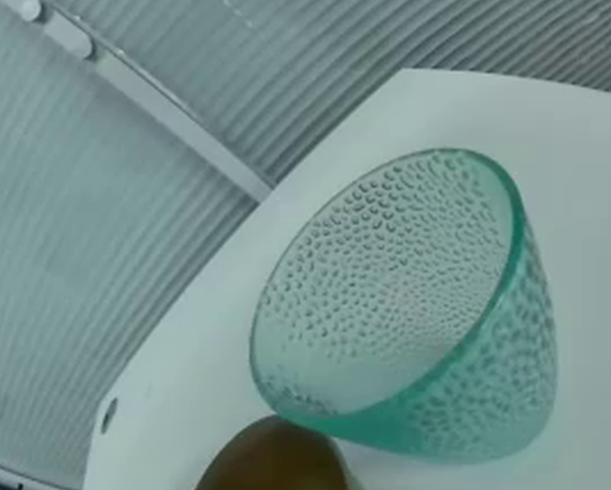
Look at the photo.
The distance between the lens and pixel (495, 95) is 26.5 centimetres.
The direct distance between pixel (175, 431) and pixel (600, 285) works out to 37.1 centimetres.
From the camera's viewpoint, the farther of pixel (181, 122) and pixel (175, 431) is pixel (181, 122).
